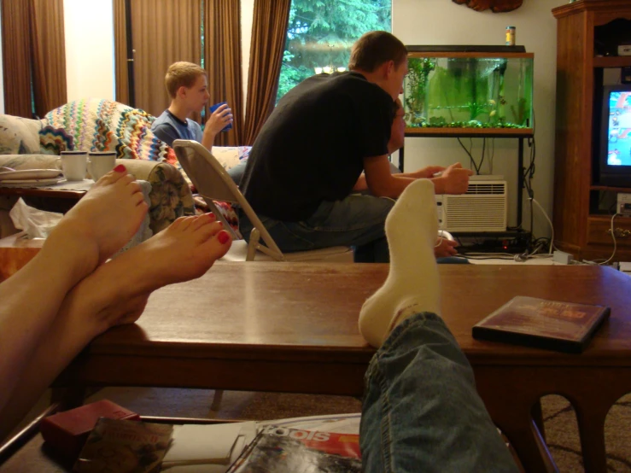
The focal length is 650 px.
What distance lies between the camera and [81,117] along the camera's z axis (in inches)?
147

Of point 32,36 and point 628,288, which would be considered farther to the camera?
point 32,36

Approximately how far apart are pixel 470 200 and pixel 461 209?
3.4 inches

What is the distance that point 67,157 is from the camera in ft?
7.06

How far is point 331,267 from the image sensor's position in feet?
4.31

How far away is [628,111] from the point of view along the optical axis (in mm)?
3830

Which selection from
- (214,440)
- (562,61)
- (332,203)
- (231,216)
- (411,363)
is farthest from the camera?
(562,61)

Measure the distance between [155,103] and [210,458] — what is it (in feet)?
14.1

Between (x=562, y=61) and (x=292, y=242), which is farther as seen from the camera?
(x=562, y=61)

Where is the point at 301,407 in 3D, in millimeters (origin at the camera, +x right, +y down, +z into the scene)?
(-36, 447, 1706)

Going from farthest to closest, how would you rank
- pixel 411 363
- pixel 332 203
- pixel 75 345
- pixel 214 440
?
pixel 332 203 > pixel 214 440 > pixel 75 345 > pixel 411 363

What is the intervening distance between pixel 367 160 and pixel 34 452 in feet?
4.57

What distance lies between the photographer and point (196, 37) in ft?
15.6

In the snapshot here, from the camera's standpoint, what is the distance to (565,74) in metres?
4.29

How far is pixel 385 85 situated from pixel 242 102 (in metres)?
2.66

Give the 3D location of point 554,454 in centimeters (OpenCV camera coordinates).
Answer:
(53, 48, 144)

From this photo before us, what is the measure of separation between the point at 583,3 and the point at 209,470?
3.86 meters

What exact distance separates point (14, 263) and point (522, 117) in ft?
12.6

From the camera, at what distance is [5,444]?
103 cm

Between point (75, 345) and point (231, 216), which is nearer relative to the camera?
point (75, 345)

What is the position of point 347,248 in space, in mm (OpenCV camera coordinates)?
(99, 39, 2047)

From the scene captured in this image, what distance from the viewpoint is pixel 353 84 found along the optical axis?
6.80ft

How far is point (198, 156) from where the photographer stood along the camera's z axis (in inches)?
78.3
